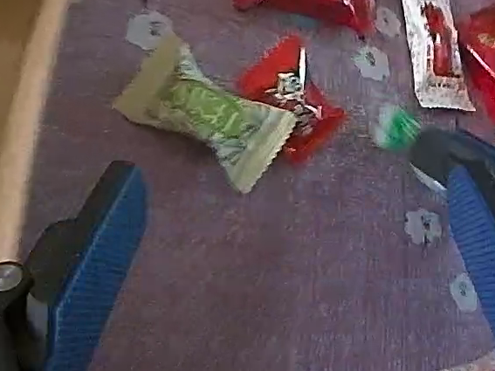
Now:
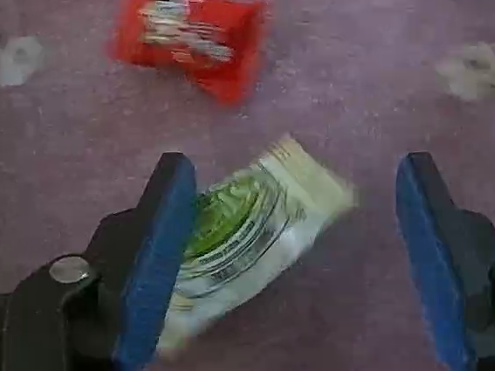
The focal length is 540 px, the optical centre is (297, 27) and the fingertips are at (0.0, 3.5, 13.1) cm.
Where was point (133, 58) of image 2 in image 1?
[249, 93]
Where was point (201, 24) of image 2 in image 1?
[308, 105]
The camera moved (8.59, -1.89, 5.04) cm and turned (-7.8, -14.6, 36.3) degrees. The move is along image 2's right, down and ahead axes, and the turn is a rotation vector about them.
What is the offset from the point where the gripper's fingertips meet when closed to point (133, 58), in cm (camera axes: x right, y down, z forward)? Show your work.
Match in image 1: (249, 93)
Lens distortion: small
Without the rotation = (249, 93) rotated by (7.8, 14.6, -36.3) degrees = (405, -3)
Disparity in x = 405 − 133 = 272 px
Pixels from centre = 405 − 297 = 108 px
Depth = (focal length × move right − pixels from centre × move ahead) / disparity = (540 × 8.59 − 108 × 5.04) / 272 = (4638.6 − 544.32) / 272 = 4094.28 / 272 = 15.1 cm
Right of the camera ≈ -4.8 cm
Down from the camera ≈ 0.9 cm
From the fingertips = (right, down, depth) − fingertips = (-4.8, 0.9, 15.1) − (0.0, 3.5, 13.1) = (-4.8, -2.6, 2.0) cm
Between the fingers? no
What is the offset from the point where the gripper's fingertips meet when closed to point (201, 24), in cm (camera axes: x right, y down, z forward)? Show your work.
Match in image 1: (308, 105)
Lens distortion: small
Without the rotation = (308, 105) rotated by (7.8, 14.6, -36.3) degrees = (463, -29)
Disparity in x = 463 − 201 = 262 px
Pixels from centre = 463 − 297 = 166 px
Depth = (focal length × move right − pixels from centre × move ahead) / disparity = (540 × 8.59 − 166 × 5.04) / 262 = (4638.6 − 836.64) / 262 = 3801.96 / 262 = 14.5 cm
Right of the camera = (x − centre x) × depth / focal length = (201 − 297) × 14.5 / 540 = -2.6 cm
Down from the camera = (y − centre y) × depth / focal length = (24 − 27) × 14.5 / 540 = -0.1 cm
From the fingertips = (right, down, depth) − fingertips = (-2.6, -0.1, 14.5) − (0.0, 3.5, 13.1) = (-2.6, -3.6, 1.4) cm
Between the fingers? no
